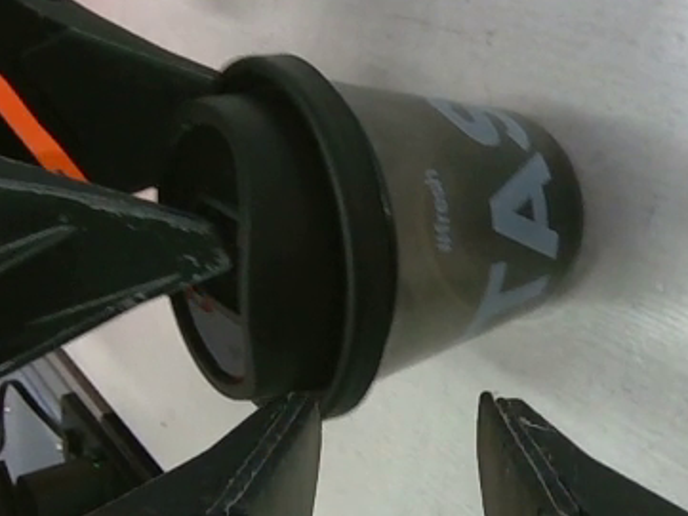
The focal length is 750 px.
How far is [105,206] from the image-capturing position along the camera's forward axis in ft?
0.553

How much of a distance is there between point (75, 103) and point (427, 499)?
19.2 centimetres

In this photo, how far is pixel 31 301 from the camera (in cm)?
18.6

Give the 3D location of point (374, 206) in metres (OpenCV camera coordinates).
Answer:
(0.007, -0.011, 0.161)

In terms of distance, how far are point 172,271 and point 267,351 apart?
3.2 cm

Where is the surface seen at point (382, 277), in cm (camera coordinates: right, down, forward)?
(0.8, 0.4, 16.2)

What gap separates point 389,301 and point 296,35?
19.0cm

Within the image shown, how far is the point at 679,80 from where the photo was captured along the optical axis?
0.633 feet

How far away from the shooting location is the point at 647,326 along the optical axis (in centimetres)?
20.8

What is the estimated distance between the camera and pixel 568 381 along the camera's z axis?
231mm

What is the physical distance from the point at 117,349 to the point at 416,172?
1.346ft

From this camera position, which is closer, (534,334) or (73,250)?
(73,250)

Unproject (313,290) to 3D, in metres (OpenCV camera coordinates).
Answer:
(-0.006, 0.007, 0.160)

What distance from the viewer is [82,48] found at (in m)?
0.218

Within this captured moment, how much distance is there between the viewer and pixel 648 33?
0.198 meters

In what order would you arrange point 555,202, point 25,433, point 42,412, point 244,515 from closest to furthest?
point 244,515 → point 555,202 → point 42,412 → point 25,433

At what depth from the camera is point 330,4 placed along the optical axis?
11.89 inches

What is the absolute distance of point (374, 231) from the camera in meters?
0.160

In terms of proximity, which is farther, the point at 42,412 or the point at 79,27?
the point at 42,412

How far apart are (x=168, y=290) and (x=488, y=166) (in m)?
0.086

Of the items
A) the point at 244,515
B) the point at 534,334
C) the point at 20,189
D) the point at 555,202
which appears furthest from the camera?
the point at 534,334

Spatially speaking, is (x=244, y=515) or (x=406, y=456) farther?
(x=406, y=456)

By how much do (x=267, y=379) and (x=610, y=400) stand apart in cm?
11.2
